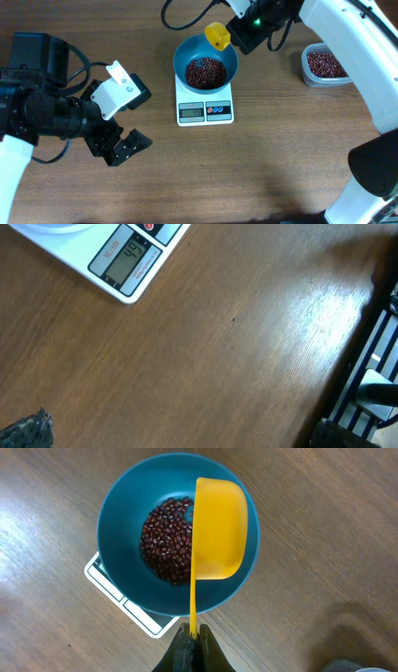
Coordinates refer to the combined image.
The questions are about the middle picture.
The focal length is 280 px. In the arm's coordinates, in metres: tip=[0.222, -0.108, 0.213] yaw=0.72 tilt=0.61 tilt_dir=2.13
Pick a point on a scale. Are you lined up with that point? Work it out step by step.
Scale: pixel (136, 251)
Where the gripper would land if lowered vertically: (162, 391)
Error right in the picture ≈ -0.034 m
Error up in the picture ≈ 0.155 m
Picture right, in the arm's axes = (cos(yaw), sin(yaw)) = (cos(0.72), sin(0.72)) = (0.752, 0.659)
Picture up, in the arm's axes = (-sin(yaw), cos(yaw)) = (-0.659, 0.752)
Move = error right × picture right + error up × picture up = -0.034 × (0.752, 0.659) + 0.155 × (-0.659, 0.752) = (-0.128, 0.094) m
New position = tip + move = (0.222, -0.108) + (-0.128, 0.094) = (0.094, -0.014) m
Distance to move = √((-0.128)² + 0.094²) = 0.159 m
Lined up (within 0.02 m)? 0.159 ≥ 0.02, so no
